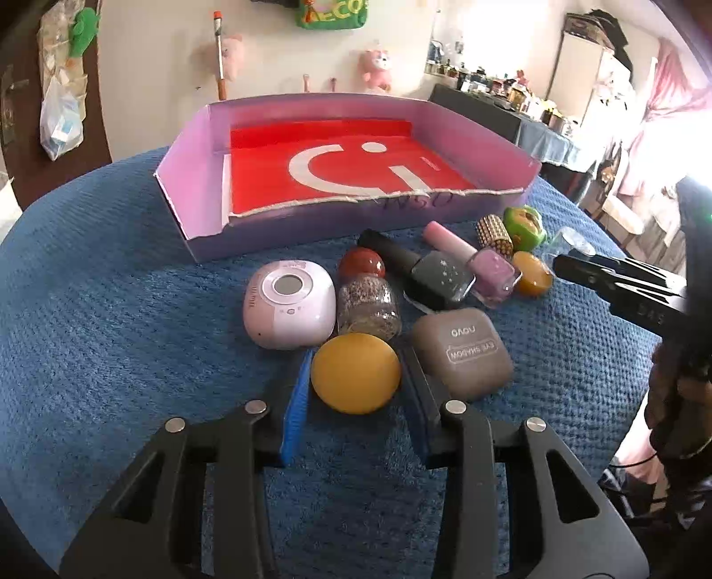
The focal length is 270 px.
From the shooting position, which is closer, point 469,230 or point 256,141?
point 469,230

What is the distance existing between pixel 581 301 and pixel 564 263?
0.05 meters

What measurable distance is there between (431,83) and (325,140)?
149.5 cm

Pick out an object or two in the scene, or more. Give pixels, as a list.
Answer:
- wardrobe (587, 67)

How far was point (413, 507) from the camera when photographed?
8.5 cm

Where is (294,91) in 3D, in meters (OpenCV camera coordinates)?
(-0.292, -0.955, 1.092)

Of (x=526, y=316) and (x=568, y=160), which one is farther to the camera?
(x=568, y=160)

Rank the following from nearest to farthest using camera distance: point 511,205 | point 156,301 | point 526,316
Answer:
1. point 156,301
2. point 526,316
3. point 511,205

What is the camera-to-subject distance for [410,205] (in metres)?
0.18

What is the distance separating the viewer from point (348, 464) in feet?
0.32

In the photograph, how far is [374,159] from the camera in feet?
0.99

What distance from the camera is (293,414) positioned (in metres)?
0.08

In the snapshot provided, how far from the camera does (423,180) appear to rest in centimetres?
27.5

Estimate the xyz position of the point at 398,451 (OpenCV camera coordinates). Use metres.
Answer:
(0.020, 0.073, 0.102)

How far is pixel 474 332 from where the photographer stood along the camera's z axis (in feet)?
0.42

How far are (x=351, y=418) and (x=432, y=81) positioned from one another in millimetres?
1801

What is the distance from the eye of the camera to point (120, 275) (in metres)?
0.15

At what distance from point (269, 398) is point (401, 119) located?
1.298ft
